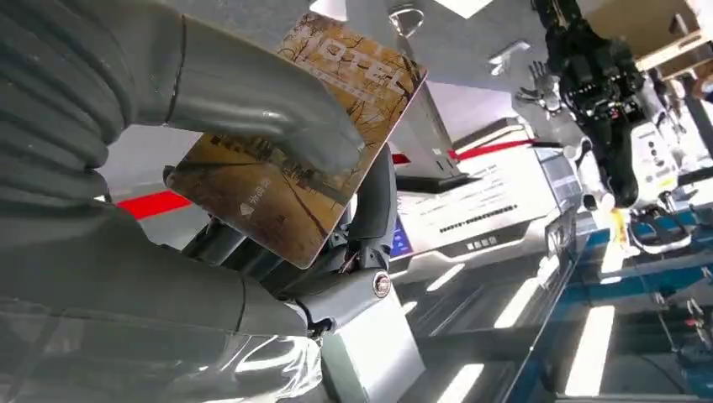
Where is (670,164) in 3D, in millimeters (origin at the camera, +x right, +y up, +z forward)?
(1534, 193, 1763)

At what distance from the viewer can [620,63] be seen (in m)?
1.936

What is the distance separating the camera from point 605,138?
182.4cm

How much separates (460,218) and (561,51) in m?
6.383

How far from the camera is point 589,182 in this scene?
5.838 feet

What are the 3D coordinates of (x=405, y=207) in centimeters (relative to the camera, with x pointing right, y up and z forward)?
(116.4, -8.5, 874.7)

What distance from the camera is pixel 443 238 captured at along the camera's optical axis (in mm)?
8324

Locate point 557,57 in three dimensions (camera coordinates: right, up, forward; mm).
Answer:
(1061, 778, 1907)

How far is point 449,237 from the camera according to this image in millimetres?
8257

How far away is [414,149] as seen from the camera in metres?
1.495

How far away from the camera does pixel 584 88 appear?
186.7cm

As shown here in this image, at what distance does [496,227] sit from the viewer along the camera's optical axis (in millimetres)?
7693

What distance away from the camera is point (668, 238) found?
1.800 m
